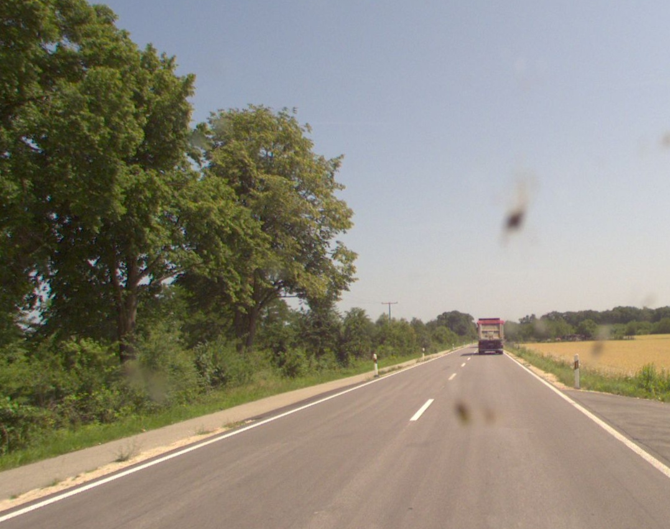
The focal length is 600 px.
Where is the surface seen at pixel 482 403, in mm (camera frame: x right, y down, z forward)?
(3492, 3227, 13694)

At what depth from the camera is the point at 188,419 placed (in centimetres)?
1777

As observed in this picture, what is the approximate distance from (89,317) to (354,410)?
50.8ft

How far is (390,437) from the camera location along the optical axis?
9.35 m

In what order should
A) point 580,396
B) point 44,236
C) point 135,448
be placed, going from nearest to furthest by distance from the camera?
point 135,448
point 580,396
point 44,236

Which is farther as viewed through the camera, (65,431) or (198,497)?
(65,431)

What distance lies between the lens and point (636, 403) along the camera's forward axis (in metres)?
12.8

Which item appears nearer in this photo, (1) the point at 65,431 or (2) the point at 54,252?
(1) the point at 65,431

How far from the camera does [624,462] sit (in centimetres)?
644

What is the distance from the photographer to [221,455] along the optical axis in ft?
30.4

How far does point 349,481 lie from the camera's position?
6.49 meters

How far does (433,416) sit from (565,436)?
11.1 ft

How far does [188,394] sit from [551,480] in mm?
14180

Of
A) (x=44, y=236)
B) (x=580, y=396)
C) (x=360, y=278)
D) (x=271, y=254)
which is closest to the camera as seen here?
(x=580, y=396)

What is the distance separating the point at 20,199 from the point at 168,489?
11.2 metres

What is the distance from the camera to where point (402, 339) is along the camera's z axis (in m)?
68.4

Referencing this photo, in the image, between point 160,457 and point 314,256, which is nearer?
point 160,457

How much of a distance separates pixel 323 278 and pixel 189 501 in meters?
30.6

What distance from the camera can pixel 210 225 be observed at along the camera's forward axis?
87.1ft

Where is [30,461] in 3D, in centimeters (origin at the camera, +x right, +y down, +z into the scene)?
(-532, 360, 1224)

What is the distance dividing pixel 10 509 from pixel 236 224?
2290 centimetres

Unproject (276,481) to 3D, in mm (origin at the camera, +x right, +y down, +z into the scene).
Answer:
(-621, 2431, 6946)

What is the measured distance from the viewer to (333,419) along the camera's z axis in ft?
41.4
